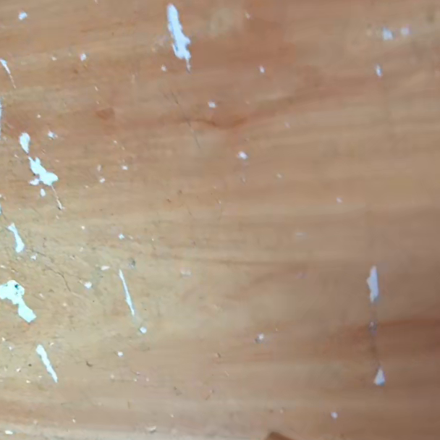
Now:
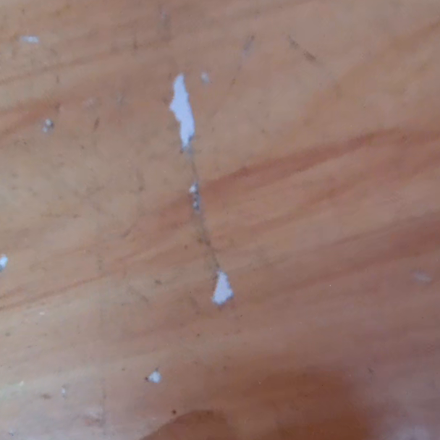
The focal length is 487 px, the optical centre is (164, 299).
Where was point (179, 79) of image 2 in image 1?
[373, 269]
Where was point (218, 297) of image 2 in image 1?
[376, 380]
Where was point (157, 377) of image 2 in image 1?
[335, 415]
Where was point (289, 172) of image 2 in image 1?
[425, 327]
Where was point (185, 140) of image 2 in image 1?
[372, 299]
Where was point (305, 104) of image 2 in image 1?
[439, 296]
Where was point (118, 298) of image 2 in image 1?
[321, 369]
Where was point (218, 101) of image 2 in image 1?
[392, 284]
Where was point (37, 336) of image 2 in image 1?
[272, 379]
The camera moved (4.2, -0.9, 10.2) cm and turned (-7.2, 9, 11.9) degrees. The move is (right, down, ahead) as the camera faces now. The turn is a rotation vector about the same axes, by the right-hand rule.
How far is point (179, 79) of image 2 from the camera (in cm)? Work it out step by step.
Match in image 1: (373, 269)
Lens distortion: small, but non-square pixels can throw off triangulation
Estimated depth ≈ 9.5 cm
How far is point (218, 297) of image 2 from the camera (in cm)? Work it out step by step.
Match in image 1: (376, 380)
Lens distortion: small, but non-square pixels can throw off triangulation
Estimated depth ≈ 9.6 cm
